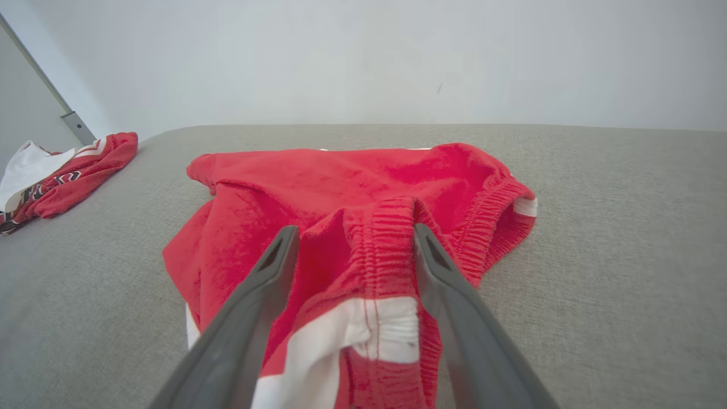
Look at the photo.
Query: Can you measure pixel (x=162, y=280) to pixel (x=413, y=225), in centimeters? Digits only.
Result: 21.4
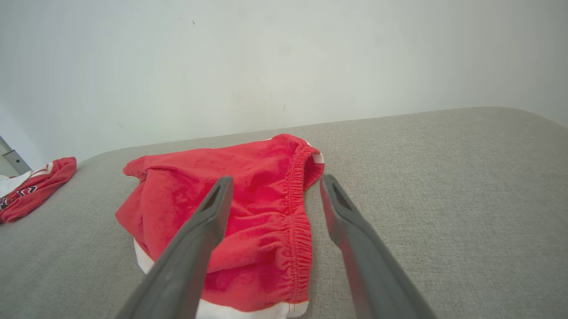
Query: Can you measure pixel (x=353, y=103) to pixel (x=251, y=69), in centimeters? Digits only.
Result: 28.6
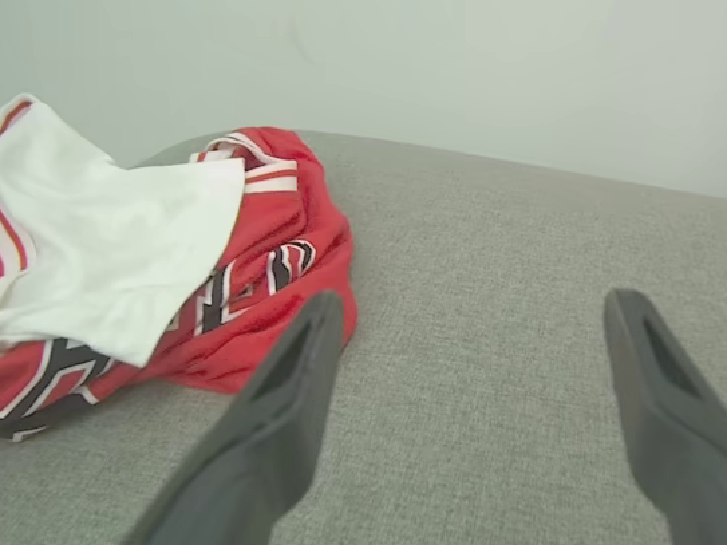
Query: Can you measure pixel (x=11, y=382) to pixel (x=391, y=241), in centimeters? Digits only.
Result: 18.8
